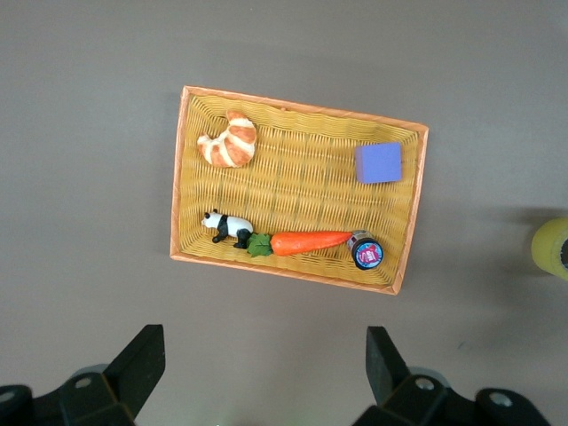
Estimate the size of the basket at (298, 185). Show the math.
Physical size: about 39.8 cm
Edges: (174, 171), (416, 210)
Size in pixels = sqrt((416 - 174)^2 + (210 - 171)^2) = 245 px
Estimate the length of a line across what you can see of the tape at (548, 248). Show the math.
Physical size: about 9.1 cm
Edges: (549, 221), (549, 272)
Size in pixels = 272 - 221 = 51 px
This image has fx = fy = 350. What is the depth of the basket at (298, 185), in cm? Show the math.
Distance from the camera = focal length * physical size / size in pixels = 350 * 39.8 / 245 = 56.9 cm
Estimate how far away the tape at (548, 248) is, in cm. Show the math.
Distance from the camera = focal length * physical size / size in pixels = 350 * 9.1 / 51 = 62.5 cm
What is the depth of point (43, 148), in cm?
62.1
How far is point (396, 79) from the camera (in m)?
0.590
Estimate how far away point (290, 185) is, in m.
0.618
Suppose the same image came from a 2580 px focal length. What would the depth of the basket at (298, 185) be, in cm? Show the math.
Distance from the camera = focal length * physical size / size in pixels = 2580 * 39.8 / 245 = 419.1 cm
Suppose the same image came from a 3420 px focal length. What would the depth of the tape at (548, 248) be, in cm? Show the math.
Distance from the camera = focal length * physical size / size in pixels = 3420 * 9.1 / 51 = 610.2 cm
